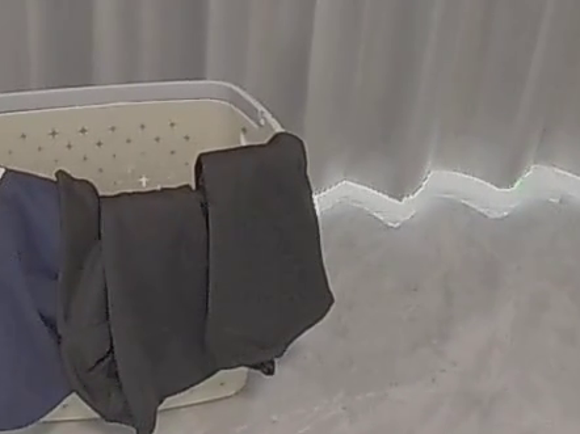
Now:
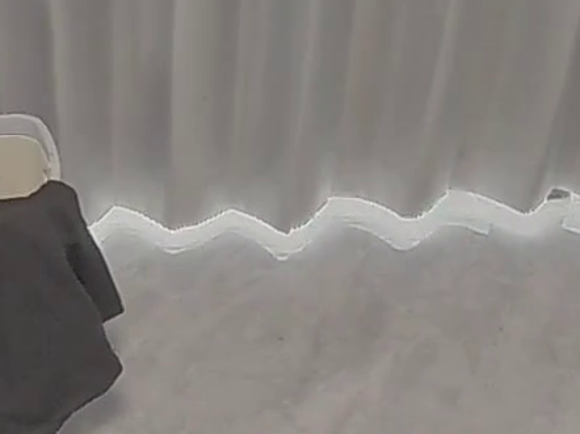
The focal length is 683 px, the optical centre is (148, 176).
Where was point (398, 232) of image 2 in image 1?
[491, 203]
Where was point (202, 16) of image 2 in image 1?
[339, 1]
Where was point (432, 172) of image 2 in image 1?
[523, 148]
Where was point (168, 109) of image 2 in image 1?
[301, 86]
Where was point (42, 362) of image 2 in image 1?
[280, 292]
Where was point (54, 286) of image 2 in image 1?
[296, 224]
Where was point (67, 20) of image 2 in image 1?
[221, 1]
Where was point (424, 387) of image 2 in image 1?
[545, 328]
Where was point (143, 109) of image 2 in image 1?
[278, 86]
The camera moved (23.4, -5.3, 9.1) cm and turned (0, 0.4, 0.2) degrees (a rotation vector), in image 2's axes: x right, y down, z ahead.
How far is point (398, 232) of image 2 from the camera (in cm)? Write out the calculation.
Match in image 1: (491, 203)
Lens distortion: too large to triangulate
Depth by eye ≈ 123.7 cm
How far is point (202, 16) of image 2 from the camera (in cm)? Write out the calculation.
Match in image 1: (339, 1)
Lens distortion: too large to triangulate
Depth by eye ≈ 103.9 cm
